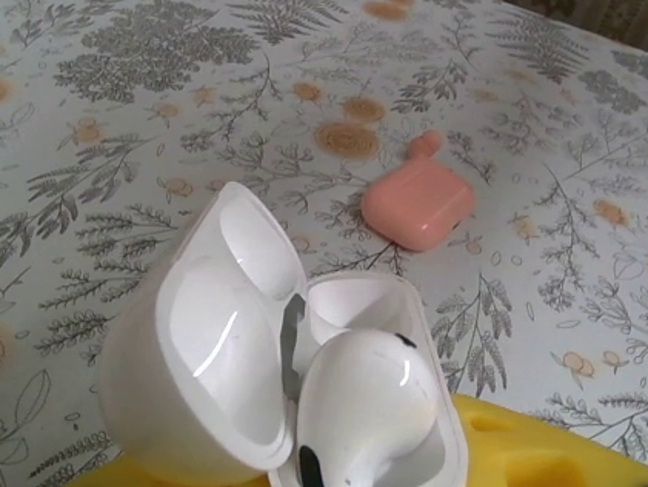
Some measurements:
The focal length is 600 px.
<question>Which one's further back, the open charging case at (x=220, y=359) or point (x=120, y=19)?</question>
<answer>point (x=120, y=19)</answer>
